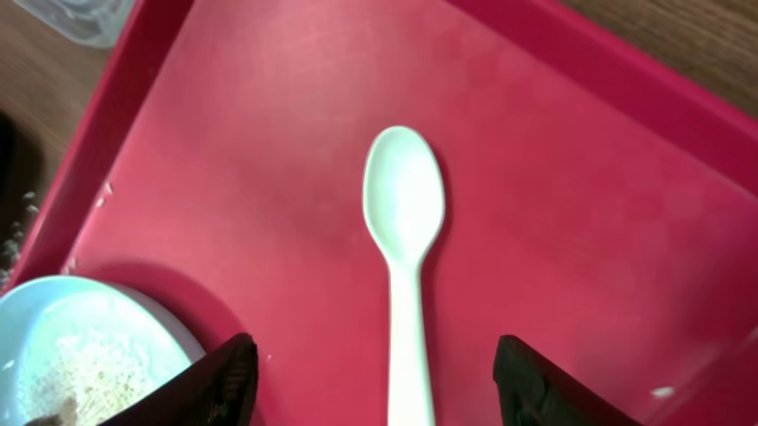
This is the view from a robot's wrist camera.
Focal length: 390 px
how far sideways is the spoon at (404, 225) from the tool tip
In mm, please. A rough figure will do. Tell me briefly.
Maybe 12 mm right.
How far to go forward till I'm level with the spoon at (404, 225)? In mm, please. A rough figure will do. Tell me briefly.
It's 75 mm.
